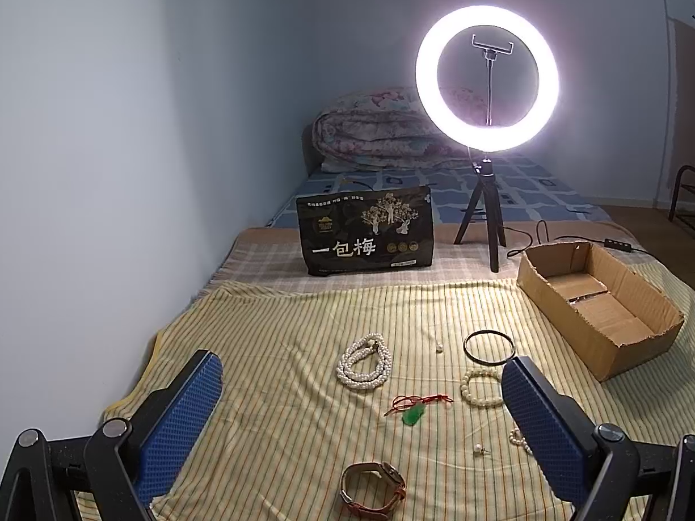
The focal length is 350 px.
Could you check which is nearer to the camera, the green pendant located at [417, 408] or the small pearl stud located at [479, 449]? The small pearl stud sits closer.
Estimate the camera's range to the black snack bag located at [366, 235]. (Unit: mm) Somewhere near 616mm.
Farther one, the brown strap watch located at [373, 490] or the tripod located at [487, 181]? It's the tripod.
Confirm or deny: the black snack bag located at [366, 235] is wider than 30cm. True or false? False
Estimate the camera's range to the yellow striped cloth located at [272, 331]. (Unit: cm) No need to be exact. Roughly 49cm from the viewpoint.
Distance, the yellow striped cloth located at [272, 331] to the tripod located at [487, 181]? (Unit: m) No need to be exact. Just about 0.45m.
